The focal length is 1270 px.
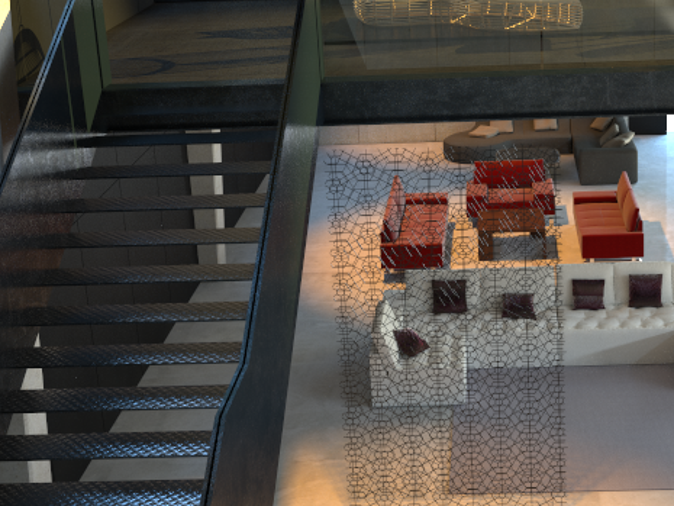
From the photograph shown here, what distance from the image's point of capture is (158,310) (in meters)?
8.69

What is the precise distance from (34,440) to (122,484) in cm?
69

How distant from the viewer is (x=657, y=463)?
1159cm

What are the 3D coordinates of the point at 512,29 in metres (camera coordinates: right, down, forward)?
(2.26, -2.89, 16.18)

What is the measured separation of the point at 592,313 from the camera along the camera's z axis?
1391cm

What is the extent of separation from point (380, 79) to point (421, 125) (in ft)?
43.2

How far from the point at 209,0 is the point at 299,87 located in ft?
21.0

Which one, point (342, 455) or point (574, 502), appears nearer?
point (574, 502)

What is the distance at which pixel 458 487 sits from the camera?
36.1ft

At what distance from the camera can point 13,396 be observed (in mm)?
8358

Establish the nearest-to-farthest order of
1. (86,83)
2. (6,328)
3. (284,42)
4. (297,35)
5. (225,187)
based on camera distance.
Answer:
(6,328), (297,35), (86,83), (284,42), (225,187)

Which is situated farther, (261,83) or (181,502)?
(261,83)

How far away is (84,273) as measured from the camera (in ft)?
29.6

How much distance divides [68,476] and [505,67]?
23.7ft

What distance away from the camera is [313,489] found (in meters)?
11.7

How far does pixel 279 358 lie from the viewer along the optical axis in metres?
7.93

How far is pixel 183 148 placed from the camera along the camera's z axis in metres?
16.2

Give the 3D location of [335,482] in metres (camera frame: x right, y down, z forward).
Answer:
(0.00, 2.08, 11.81)

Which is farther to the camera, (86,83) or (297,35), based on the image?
(86,83)

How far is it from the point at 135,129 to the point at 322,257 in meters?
7.55

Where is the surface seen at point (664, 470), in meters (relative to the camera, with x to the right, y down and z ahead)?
(2.98, 1.98, 11.46)

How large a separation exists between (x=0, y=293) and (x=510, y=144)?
14.6 m

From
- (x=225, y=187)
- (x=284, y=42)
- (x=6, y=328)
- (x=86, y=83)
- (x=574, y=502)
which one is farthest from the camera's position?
(x=225, y=187)
